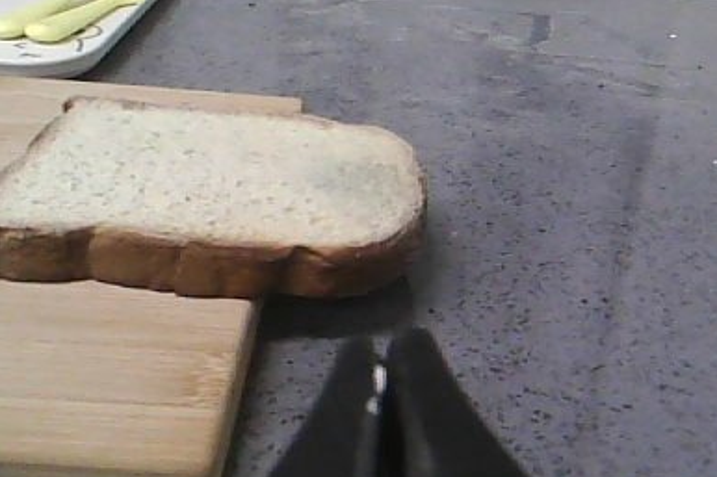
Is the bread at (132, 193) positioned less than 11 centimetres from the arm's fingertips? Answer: No
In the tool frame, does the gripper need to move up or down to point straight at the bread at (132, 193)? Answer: Down
